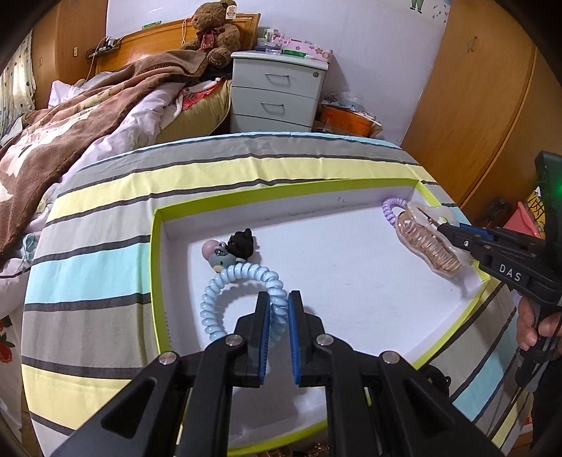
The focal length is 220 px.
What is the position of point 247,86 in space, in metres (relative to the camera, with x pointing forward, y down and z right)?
(0.736, -0.658, -0.130)

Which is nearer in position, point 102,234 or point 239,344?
point 239,344

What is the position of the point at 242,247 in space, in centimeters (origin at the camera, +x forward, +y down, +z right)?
(14.0, 0.4, -2.3)

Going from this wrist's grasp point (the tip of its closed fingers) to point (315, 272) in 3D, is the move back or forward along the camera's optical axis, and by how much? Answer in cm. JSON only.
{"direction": "forward", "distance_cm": 2.3}

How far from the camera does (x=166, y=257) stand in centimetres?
13.3

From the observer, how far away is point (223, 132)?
915 millimetres

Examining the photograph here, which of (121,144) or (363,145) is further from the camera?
(121,144)

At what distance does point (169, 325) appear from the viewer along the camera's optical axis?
0.332 ft

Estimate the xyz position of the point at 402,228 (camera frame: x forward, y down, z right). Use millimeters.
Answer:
(181, -13, 118)

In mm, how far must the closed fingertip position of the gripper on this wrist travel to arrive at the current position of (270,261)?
31

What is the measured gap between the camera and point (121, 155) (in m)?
0.218

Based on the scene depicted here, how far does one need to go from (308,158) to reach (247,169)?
0.269ft

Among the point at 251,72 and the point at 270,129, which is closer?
the point at 251,72

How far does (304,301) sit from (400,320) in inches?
3.11

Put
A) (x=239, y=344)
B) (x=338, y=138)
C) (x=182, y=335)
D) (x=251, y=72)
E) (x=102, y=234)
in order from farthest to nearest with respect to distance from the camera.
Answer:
(x=251, y=72) > (x=338, y=138) > (x=102, y=234) > (x=182, y=335) > (x=239, y=344)

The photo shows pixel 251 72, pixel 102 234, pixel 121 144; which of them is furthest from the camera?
pixel 251 72

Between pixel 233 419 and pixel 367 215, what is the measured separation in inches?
7.97

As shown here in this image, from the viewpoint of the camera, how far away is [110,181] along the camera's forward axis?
0.609 feet

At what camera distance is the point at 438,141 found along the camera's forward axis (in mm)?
720

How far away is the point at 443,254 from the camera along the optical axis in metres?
0.157

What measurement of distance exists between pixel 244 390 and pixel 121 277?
4.58 inches

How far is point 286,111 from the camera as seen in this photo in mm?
811

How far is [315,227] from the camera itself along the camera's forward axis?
17.9cm

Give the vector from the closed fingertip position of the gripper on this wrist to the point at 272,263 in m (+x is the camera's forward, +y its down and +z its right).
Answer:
(0.022, -0.020, -0.004)

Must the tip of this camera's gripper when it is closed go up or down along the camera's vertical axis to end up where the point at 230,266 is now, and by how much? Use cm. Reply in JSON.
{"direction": "up", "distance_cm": 2.0}

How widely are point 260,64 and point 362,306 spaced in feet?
3.031
